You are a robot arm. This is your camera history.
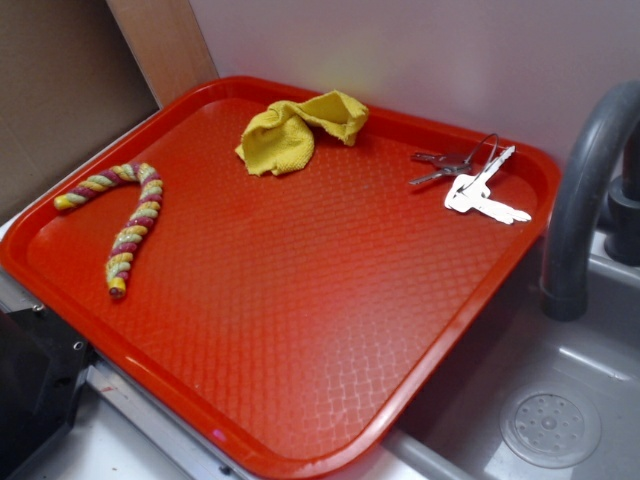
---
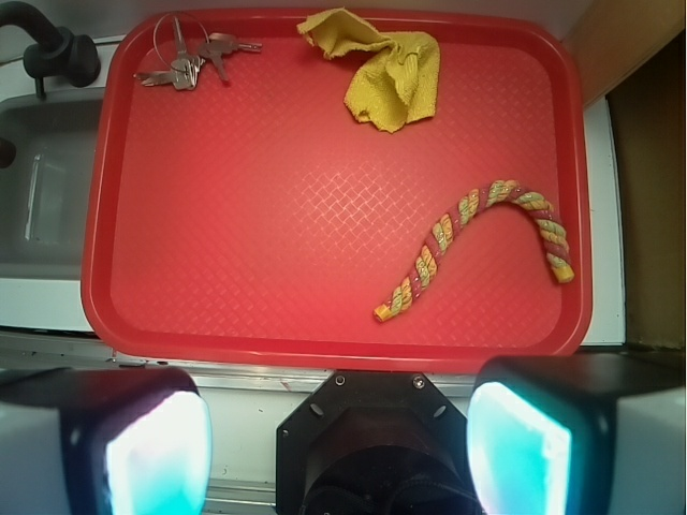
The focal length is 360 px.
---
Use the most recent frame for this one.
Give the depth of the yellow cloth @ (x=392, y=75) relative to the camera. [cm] 30.7 centimeters
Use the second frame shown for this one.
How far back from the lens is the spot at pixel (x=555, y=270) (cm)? 30.1 centimeters
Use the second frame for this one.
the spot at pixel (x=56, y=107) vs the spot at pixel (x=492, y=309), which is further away The spot at pixel (x=56, y=107)
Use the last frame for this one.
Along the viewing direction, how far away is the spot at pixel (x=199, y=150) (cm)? 33.3 centimeters
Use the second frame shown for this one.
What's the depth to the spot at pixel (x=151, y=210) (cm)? 33.0 centimeters
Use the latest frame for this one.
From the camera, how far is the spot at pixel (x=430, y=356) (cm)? 29.3 centimeters
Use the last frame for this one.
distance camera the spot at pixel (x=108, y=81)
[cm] 33.7 centimeters
